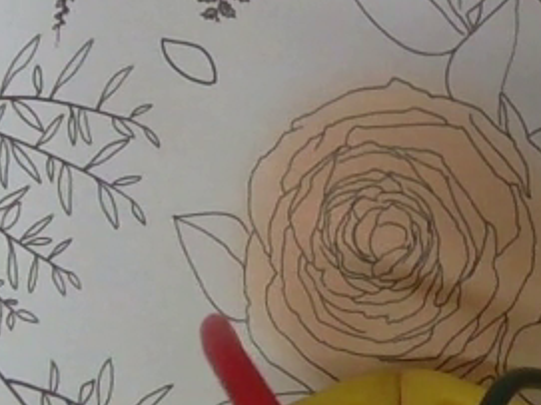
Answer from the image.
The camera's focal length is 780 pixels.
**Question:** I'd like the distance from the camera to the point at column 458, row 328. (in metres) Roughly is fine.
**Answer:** 0.09 m

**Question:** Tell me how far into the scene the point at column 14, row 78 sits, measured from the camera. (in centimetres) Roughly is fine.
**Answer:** 11 cm

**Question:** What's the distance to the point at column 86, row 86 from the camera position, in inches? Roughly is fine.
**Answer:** 4 in

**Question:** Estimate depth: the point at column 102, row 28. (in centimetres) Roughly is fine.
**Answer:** 11 cm

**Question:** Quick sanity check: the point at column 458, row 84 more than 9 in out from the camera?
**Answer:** no

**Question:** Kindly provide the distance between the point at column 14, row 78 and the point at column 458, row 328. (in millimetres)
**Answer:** 69 mm

